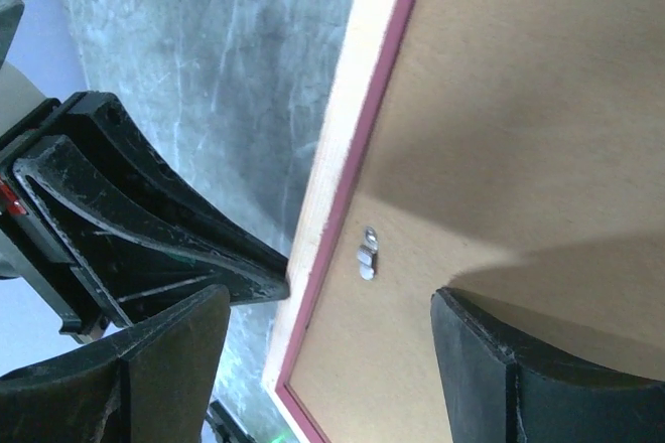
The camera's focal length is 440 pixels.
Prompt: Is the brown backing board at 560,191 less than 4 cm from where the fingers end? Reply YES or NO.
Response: NO

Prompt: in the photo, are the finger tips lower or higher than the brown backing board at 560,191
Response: lower

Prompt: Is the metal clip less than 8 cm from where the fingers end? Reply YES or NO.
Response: YES

